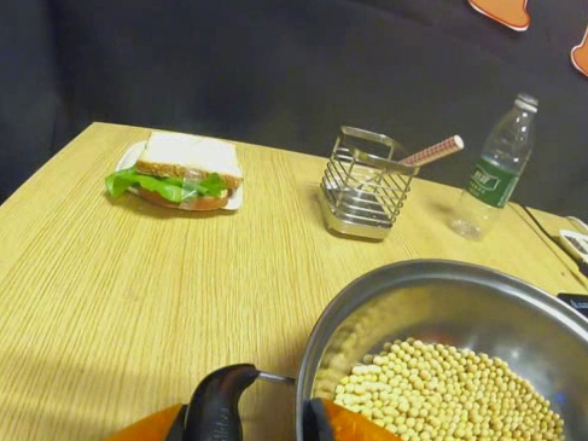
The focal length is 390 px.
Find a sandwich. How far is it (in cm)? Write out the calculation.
Position in the image: (186, 173)
Edge pixels: (135, 163), (241, 182)
Apparent size = sqrt((241 - 135)^2 + (182 - 163)^2) = 108 px
True size: about 10.0 cm
Depth = focal length * true size / apparent size = 390 * 10.0 / 108 = 36.1 cm
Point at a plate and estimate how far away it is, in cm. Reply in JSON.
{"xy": [234, 201], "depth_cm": 37.9}
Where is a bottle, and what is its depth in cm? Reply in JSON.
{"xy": [508, 146], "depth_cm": 38.9}
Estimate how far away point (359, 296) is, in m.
0.211
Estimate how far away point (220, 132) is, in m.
0.660
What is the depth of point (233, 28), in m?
0.537
